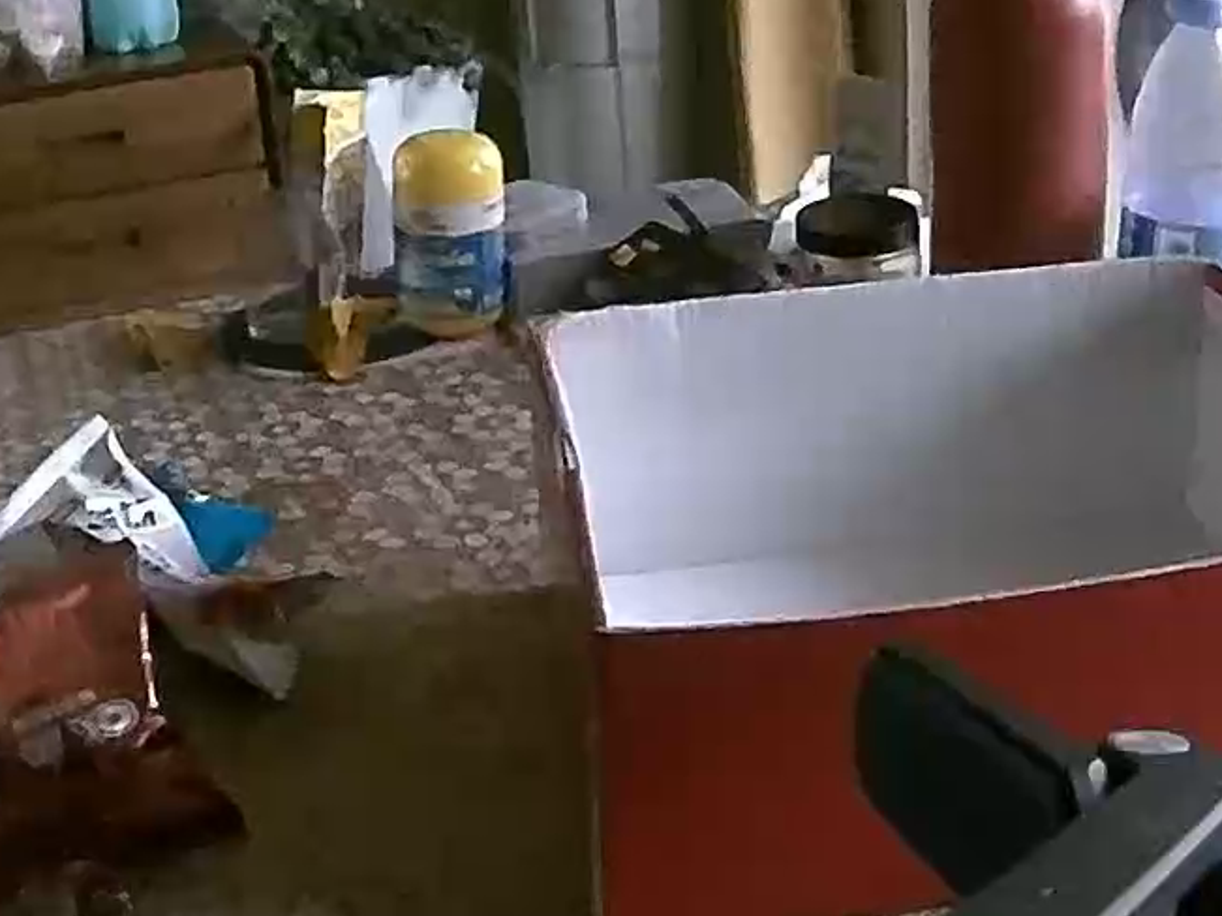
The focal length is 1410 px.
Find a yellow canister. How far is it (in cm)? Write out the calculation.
Location: (443, 192)
Edge pixels: (446, 130), (452, 334)
Size in the image = √((452 − 446)² + (334 − 130)²) = 204 px
Actual size ≈ 11.3 cm
Depth = focal length × actual size / size in the image = 1410 × 11.3 / 204 = 78.1 cm
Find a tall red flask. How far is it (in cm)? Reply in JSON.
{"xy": [1018, 14], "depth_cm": 64.8}
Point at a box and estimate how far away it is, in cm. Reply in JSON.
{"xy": [1100, 488], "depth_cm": 52.3}
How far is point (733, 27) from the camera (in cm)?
182.8
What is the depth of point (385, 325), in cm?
81.4
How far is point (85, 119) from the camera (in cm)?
184.8
